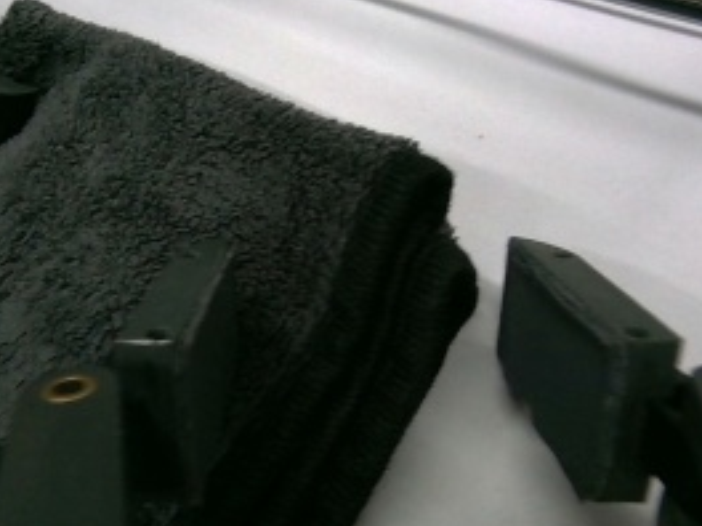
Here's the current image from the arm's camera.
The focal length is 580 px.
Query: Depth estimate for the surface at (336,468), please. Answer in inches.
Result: 3.9in
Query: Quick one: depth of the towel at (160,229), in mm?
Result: 98mm
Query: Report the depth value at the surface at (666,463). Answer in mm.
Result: 68mm
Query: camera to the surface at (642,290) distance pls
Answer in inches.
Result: 4.4in
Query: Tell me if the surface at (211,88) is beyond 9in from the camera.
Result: no
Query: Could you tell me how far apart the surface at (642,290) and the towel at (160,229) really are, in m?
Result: 0.089m
